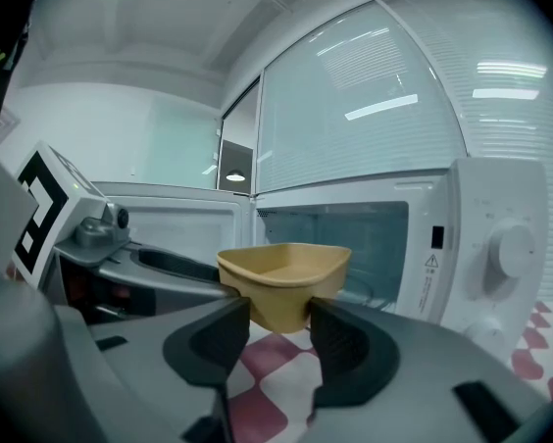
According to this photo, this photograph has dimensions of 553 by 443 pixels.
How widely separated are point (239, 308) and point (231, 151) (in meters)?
2.115

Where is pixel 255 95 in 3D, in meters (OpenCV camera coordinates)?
(-0.222, -1.344, 1.306)

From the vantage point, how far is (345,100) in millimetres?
537

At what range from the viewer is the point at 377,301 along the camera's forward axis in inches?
9.29

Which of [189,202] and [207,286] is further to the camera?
[189,202]

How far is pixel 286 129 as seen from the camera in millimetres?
821

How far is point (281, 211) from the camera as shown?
39.3 centimetres

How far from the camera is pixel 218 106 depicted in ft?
5.695

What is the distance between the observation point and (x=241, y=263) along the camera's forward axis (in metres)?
0.157

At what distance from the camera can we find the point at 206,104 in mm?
1631

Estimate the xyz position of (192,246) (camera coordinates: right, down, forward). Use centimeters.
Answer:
(-17.0, 4.9, 27.3)

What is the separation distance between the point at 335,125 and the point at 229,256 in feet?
2.350

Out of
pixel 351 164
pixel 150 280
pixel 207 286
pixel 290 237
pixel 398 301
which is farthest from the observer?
pixel 351 164

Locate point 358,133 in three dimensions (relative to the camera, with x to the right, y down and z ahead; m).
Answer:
(0.331, -0.360, 0.511)

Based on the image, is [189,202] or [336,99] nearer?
[189,202]

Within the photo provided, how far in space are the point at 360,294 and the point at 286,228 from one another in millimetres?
259

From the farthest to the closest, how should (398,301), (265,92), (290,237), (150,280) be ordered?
(265,92), (290,237), (398,301), (150,280)

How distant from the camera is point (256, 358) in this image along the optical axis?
0.571 feet

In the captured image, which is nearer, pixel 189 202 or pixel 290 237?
pixel 189 202

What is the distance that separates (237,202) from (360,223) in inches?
14.38

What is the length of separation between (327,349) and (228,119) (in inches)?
92.34

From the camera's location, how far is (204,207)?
272 mm

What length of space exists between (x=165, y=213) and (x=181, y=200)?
0.038 m
